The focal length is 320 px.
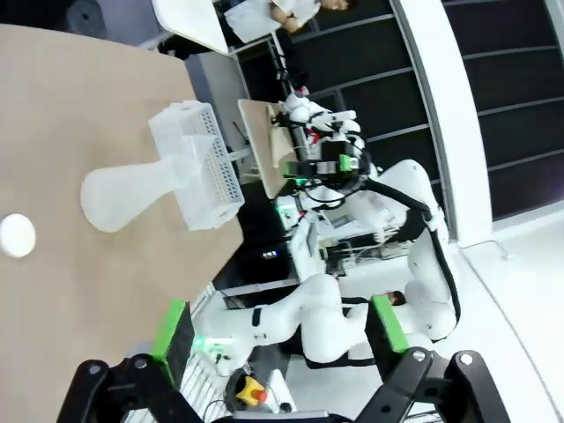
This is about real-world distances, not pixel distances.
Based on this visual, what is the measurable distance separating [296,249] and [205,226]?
133.6 cm

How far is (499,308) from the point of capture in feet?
9.310

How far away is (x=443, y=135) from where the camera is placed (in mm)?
4097

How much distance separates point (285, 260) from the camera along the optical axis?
9.472ft

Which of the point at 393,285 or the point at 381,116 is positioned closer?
the point at 393,285

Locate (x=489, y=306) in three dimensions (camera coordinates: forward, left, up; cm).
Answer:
(296.1, -234.3, -100.2)

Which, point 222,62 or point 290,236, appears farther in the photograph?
point 222,62

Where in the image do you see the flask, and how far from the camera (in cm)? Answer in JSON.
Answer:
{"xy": [133, 195], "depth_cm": 41.7}

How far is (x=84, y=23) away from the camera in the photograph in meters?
0.988

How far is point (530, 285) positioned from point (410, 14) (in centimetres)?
395.6

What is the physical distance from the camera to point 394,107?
14.163ft

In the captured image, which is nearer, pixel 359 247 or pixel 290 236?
pixel 290 236

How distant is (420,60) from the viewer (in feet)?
12.690

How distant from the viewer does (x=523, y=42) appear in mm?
3363

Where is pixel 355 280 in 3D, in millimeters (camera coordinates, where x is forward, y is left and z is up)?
(4343, -1041, -892)

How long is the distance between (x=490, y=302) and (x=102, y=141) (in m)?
3.844

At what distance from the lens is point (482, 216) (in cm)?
430.1

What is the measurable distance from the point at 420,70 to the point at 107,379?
4899mm
